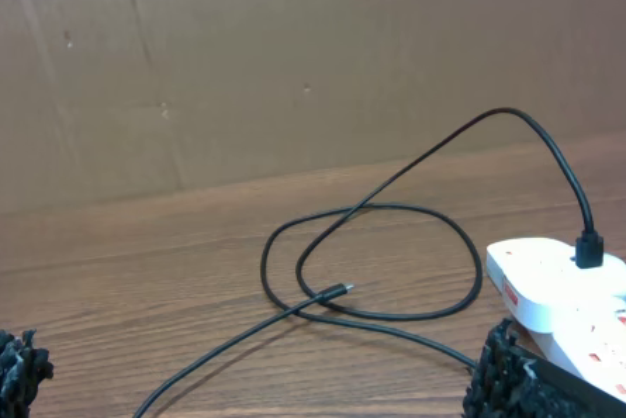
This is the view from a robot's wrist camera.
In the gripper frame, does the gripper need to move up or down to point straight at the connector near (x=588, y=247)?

down

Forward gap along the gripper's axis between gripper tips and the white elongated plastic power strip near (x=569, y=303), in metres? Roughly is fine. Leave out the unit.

0.14

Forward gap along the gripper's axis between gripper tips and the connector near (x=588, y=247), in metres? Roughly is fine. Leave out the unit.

0.16

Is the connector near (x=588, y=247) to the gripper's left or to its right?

right

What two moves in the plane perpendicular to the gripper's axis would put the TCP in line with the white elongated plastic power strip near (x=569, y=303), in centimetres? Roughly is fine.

18 right and 10 down

